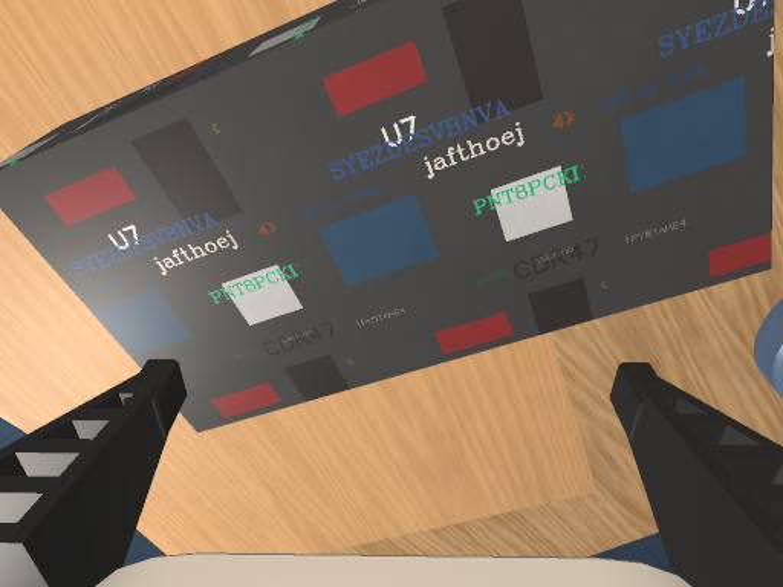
Can you confirm the spot at (650, 332) lies to the right of the end effector?
=> yes
aim check on the box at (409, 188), tolerance 5 centimetres
=> yes
What's the sideways correction so the jaws line up with the spot at (259, 529)? Answer in a sentence.
=> In the left-right direction, the spot at (259, 529) is displaced from the claw by 9.7 centimetres to the left.
